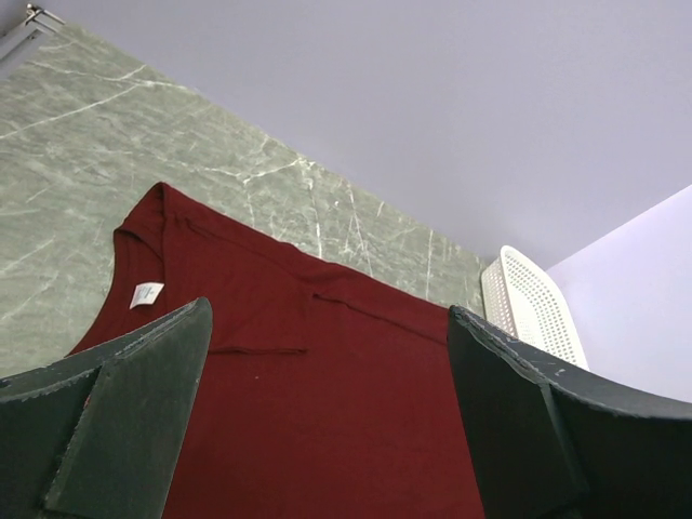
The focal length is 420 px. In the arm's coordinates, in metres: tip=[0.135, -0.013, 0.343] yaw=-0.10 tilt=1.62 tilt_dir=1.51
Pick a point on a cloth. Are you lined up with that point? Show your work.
Cloth: at (325, 416)
Where the gripper would land if lowered straight down: (93, 502)
Error right in the image ~ 0.224 m
Error up in the image ~ 0.132 m
Image right, in the arm's axes = (cos(yaw), sin(yaw)) = (cos(-0.10), sin(-0.10)) = (0.995, -0.100)
Image up, in the arm's axes = (-sin(yaw), cos(yaw)) = (0.100, 0.995)
Move = error right * image right + error up * image up = 0.224 * (0.995, -0.100) + 0.132 * (0.100, 0.995) = (0.236, 0.109) m
New position = tip + move = (0.135, -0.013) + (0.236, 0.109) = (0.371, 0.096) m
Distance to move = sqrt(0.236**2 + 0.109**2) = 0.260 m
Lined up (within 0.02 m)? 0.260 >= 0.02, so no
